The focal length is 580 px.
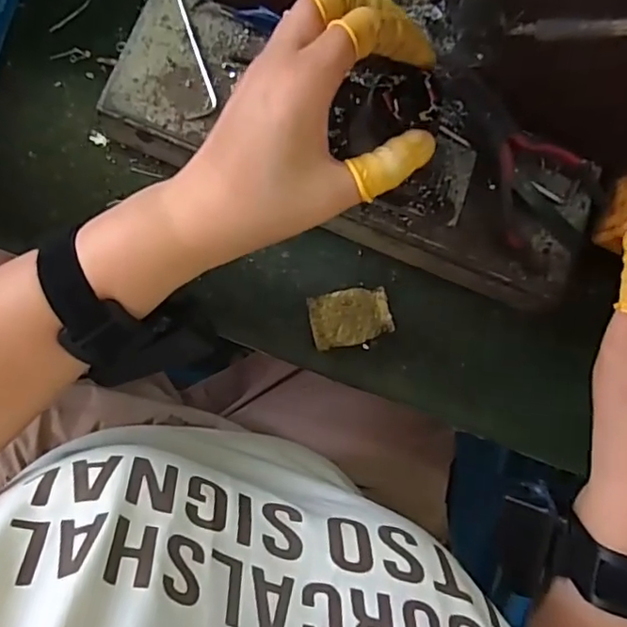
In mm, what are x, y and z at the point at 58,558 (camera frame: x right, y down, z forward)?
(-99, 94, 219)

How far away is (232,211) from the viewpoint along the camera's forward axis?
24.7cm

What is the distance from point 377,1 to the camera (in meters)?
0.26

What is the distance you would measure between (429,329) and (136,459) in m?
0.21

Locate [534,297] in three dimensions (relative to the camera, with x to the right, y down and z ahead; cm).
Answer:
(13.0, -1.1, 36.1)

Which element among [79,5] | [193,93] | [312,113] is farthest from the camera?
[79,5]

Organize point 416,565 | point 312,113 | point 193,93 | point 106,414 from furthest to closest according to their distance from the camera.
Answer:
1. point 106,414
2. point 193,93
3. point 416,565
4. point 312,113

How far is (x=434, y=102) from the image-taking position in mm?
268

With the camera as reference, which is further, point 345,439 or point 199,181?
point 345,439

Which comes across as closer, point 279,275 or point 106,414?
point 279,275

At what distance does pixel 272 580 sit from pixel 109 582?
0.07 metres

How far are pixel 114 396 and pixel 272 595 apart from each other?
1.020 ft

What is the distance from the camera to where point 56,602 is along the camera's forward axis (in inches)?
7.86

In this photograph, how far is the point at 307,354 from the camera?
1.219 feet

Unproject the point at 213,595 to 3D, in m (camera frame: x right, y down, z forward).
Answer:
(-0.041, 0.112, 0.235)

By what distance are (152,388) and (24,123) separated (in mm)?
331

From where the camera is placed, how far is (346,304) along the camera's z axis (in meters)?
0.38

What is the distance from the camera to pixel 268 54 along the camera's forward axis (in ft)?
0.81

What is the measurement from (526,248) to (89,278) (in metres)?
0.25

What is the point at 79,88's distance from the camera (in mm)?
360

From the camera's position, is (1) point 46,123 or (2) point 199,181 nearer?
(2) point 199,181

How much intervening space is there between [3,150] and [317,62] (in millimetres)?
226

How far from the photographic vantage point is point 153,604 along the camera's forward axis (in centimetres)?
21.4
